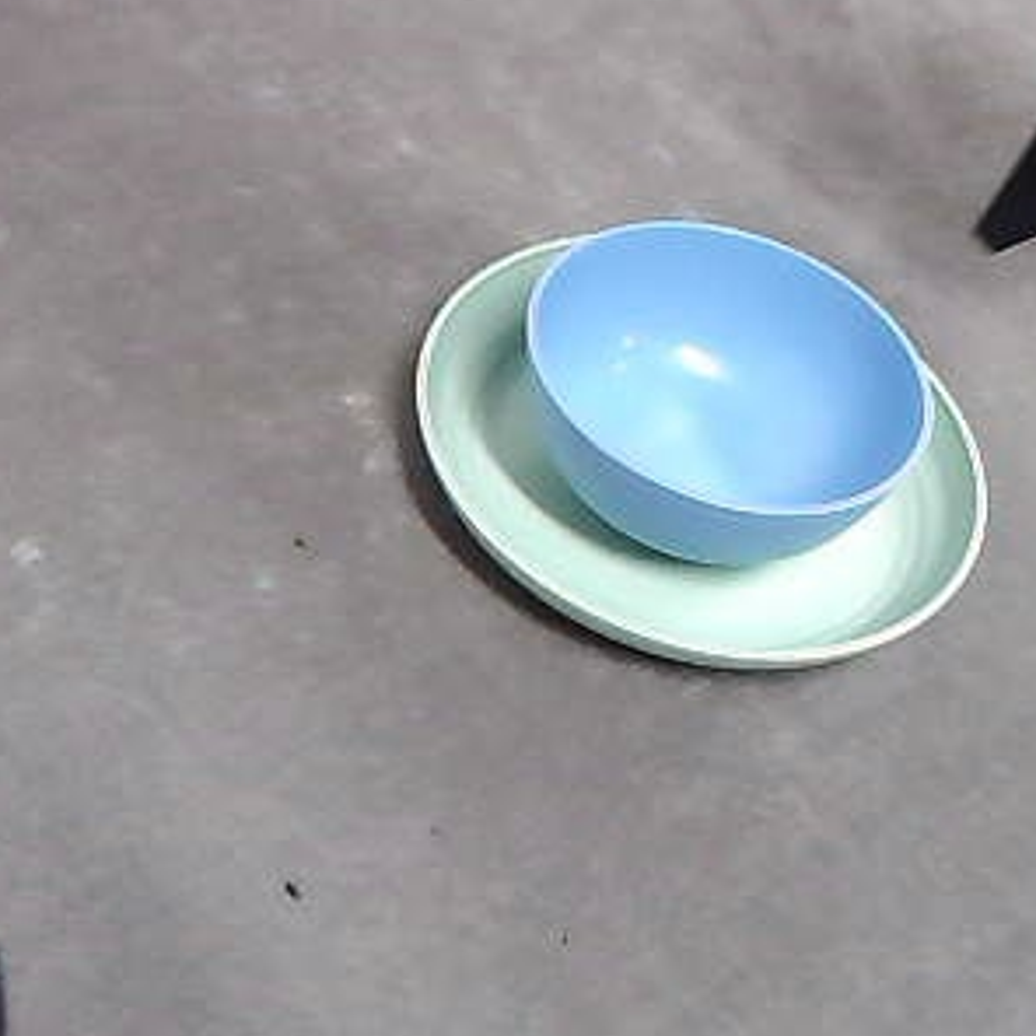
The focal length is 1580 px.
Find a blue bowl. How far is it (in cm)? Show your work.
Location: (736, 397)
Edge pixels: (575, 246), (852, 523)
Size in the image = √((852 − 575)² + (523 − 246)²) = 392 px
True size ≈ 13.3 cm
Depth = focal length × true size ÷ size in the image = 1580 × 13.3 ÷ 392 = 53.6 cm
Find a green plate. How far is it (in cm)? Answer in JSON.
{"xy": [862, 589], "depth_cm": 53.5}
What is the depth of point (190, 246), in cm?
57.1
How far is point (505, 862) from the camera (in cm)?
44.0
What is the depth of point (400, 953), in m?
0.42
